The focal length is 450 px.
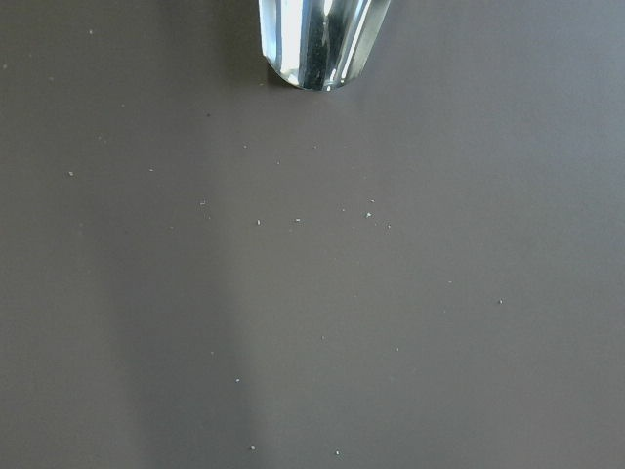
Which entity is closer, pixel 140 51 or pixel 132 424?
pixel 140 51

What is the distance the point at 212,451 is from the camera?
0.355 metres

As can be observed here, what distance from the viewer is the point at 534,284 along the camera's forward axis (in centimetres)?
34.6

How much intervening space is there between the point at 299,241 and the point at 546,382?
0.739ft

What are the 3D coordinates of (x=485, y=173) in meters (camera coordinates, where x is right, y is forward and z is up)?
(0.127, 0.334, 0.044)

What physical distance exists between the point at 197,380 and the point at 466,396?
0.689ft

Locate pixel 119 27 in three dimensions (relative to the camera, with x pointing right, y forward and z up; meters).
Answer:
(-0.135, 0.314, 0.143)

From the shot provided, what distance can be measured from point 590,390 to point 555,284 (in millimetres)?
93

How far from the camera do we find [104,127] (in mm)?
322

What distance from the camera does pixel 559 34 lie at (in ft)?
1.060

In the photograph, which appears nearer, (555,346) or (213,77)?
(213,77)

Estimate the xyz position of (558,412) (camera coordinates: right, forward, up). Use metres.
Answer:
(0.195, 0.360, -0.144)

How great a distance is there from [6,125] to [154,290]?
0.156 metres

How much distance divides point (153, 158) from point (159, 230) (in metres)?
0.052

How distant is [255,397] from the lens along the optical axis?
35.1 cm

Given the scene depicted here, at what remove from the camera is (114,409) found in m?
0.348

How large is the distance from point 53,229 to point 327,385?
23.6 centimetres

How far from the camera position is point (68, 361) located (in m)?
0.342

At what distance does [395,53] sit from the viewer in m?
0.321

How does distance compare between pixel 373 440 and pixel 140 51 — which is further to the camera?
pixel 373 440

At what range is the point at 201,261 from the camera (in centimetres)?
33.6
